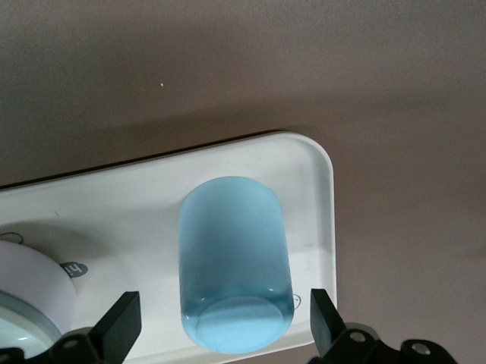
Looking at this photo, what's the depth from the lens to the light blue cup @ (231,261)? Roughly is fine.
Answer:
I'd say 14 cm.
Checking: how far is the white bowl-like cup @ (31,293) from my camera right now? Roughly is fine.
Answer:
Around 18 cm.
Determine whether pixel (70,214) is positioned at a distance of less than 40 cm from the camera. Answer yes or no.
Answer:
Yes.
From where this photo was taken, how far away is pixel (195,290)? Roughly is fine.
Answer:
It's 14 cm away.
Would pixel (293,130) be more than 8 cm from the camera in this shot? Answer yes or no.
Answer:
Yes.
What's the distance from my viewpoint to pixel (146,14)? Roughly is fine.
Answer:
Its depth is about 15 cm.
